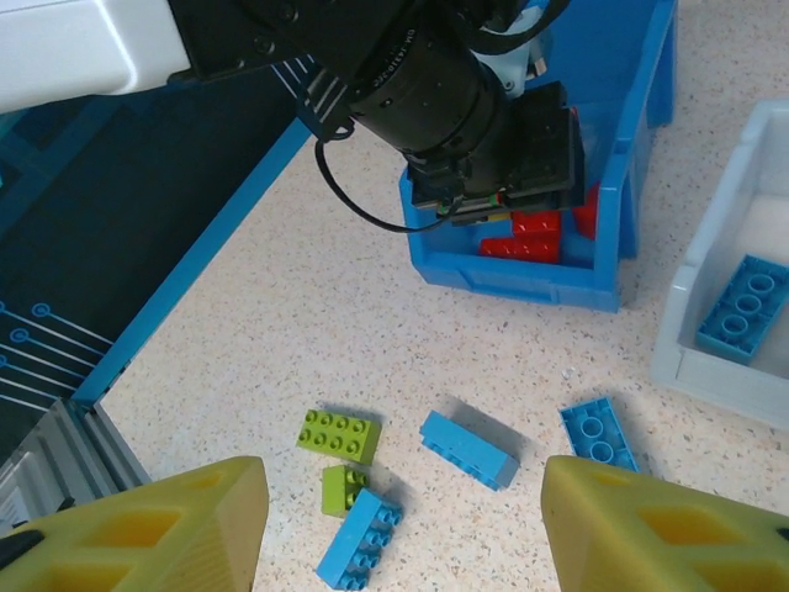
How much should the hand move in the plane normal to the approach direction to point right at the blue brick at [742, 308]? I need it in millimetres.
right: 216 and down: 65
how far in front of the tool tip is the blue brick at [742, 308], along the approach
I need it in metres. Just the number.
0.201
